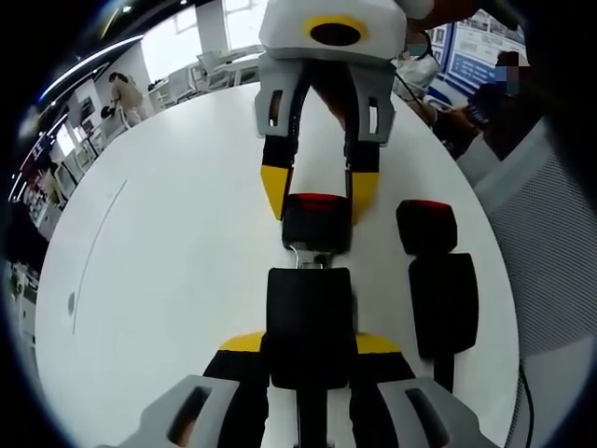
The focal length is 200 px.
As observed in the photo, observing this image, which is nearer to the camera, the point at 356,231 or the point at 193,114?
the point at 356,231

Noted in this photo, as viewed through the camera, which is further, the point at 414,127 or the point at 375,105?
the point at 414,127

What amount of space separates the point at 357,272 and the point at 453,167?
9.20 inches

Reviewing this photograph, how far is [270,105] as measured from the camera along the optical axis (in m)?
0.118

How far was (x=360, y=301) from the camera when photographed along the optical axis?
13.8 centimetres

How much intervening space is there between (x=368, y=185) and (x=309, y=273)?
0.082 m

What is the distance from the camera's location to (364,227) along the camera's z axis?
17.1cm

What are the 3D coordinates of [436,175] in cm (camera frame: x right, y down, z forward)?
(16.7, -8.1, 21.0)

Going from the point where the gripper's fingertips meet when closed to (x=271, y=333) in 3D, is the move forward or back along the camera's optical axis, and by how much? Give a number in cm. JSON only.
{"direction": "back", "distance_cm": 2.0}

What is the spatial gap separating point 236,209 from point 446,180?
258 millimetres

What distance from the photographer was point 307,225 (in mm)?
149

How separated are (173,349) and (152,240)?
12.1 centimetres

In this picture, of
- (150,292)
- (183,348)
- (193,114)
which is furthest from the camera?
(193,114)

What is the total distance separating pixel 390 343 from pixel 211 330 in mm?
125

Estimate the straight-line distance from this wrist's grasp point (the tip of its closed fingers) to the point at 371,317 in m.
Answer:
0.046

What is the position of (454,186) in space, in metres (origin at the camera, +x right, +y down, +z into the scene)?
(0.193, -0.069, 0.202)

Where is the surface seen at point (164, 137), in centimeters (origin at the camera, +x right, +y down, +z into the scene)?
(-31.4, -22.1, 30.8)

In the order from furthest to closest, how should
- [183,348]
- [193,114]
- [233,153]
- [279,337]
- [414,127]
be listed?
[193,114] → [414,127] → [233,153] → [183,348] → [279,337]

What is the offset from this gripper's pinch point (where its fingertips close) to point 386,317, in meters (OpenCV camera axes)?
(0.055, 0.000, 0.015)

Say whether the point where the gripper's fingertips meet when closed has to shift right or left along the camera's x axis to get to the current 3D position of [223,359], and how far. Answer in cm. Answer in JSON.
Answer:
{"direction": "left", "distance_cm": 4.3}

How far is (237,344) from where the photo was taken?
3.45 inches

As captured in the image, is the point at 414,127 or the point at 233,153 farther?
the point at 414,127

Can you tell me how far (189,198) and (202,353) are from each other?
166mm

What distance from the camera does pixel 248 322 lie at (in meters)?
0.131

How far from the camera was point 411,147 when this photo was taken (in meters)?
0.240

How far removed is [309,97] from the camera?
0.345m

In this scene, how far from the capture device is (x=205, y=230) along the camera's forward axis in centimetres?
17.4
